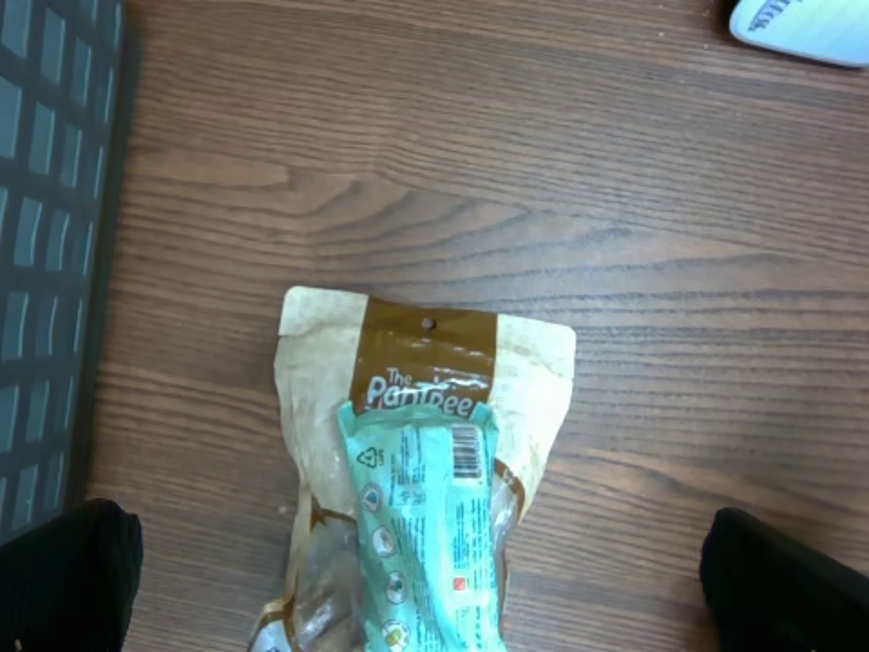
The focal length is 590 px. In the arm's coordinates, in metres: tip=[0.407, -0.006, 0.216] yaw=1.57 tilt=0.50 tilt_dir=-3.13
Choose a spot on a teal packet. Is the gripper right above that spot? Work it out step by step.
Teal packet: at (419, 450)
Going straight down, the gripper lands at: (414, 415)
Error right in the image ≈ 0.002 m
Error up in the image ≈ -0.015 m
Image right, in the arm's axes = (cos(yaw), sin(yaw)) = (cos(1.57), sin(1.57)) = (0.001, 1.000)
Image up, in the arm's axes = (-sin(yaw), cos(yaw)) = (-1.000, 0.001)
Move = error right * image right + error up * image up = 0.002 * (0.001, 1.000) + (-0.015) * (-1.000, 0.001) = (0.015, 0.002) m
Goal = tip + move = (0.407, -0.006) + (0.015, 0.002) = (0.422, -0.004) m
Distance to move = sqrt(0.015^2 + 0.002^2) = 0.015 m
Lined up (within 0.02 m)? 0.015 < 0.02, so yes
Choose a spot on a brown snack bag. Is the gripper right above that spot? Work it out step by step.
Brown snack bag: at (379, 354)
Going straight down, the gripper lands at: (414, 415)
Error right in the image ≈ -0.018 m
Error up in the image ≈ 0.028 m
Image right, in the arm's axes = (cos(yaw), sin(yaw)) = (cos(1.57), sin(1.57)) = (0.001, 1.000)
Image up, in the arm's axes = (-sin(yaw), cos(yaw)) = (-1.000, 0.001)
Move = error right * image right + error up * image up = -0.018 * (0.001, 1.000) + 0.028 * (-1.000, 0.001) = (-0.028, -0.018) m
Goal = tip + move = (0.407, -0.006) + (-0.028, -0.018) = (0.379, -0.024) m
Distance to move = sqrt((-0.028)^2 + (-0.018)^2) = 0.033 m
Lined up (within 0.02 m)? 0.033 >= 0.02, so no
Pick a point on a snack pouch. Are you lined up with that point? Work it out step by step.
Snack pouch: at (471, 368)
Going straight down, the gripper lands at: (414, 415)
Error right in the image ≈ 0.028 m
Error up in the image ≈ 0.021 m
Image right, in the arm's axes = (cos(yaw), sin(yaw)) = (cos(1.57), sin(1.57)) = (0.001, 1.000)
Image up, in the arm's axes = (-sin(yaw), cos(yaw)) = (-1.000, 0.001)
Move = error right * image right + error up * image up = 0.028 * (0.001, 1.000) + 0.021 * (-1.000, 0.001) = (-0.021, 0.028) m
Goal = tip + move = (0.407, -0.006) + (-0.021, 0.028) = (0.386, 0.022) m
Distance to move = sqrt((-0.021)^2 + 0.028^2) = 0.035 m
Lined up (within 0.02 m)? 0.035 >= 0.02, so no
